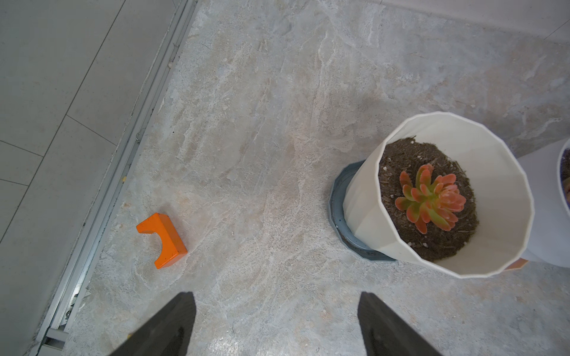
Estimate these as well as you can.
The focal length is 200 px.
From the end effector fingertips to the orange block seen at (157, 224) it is two hundred twenty-two millimetres.
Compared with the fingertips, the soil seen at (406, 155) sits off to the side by one hundred forty-eight millimetres to the right.
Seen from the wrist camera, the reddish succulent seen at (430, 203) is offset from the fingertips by one hundred forty-nine millimetres to the right.
